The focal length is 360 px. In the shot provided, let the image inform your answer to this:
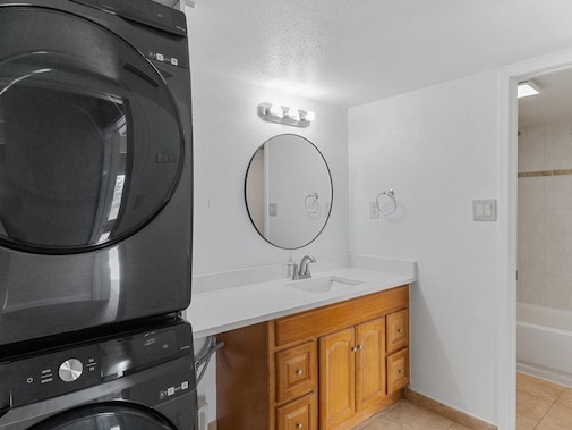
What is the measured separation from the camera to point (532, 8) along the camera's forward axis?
1511 millimetres

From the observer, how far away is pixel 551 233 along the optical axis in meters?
3.52

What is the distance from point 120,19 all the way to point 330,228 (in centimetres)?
211

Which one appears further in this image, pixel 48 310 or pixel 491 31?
pixel 491 31

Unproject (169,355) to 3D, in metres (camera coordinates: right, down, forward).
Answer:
(-0.33, 0.39, 1.02)

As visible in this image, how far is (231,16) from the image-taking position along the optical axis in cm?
154

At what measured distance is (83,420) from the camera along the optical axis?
0.85 metres

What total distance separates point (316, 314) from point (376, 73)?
1454 millimetres

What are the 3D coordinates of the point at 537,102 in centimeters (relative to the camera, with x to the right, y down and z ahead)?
(195, -87, 286)

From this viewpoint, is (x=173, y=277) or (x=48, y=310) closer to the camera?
(x=48, y=310)

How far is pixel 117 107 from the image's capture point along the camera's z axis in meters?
0.94

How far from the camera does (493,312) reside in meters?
2.16

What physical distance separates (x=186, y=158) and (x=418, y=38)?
4.37 ft

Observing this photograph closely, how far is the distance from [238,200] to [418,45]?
1.32m

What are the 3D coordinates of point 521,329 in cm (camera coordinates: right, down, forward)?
(198, 96, 311)

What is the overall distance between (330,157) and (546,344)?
2288 mm

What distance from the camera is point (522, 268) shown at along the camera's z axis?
3680 millimetres

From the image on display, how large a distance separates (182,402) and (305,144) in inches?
78.7

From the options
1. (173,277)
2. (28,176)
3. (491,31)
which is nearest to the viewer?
(28,176)

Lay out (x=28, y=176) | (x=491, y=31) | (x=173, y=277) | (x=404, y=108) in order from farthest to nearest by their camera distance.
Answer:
(x=404, y=108) → (x=491, y=31) → (x=173, y=277) → (x=28, y=176)

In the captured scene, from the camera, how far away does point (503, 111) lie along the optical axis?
6.87 feet

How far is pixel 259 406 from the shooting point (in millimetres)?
1820

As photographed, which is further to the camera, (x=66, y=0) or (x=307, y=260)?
(x=307, y=260)
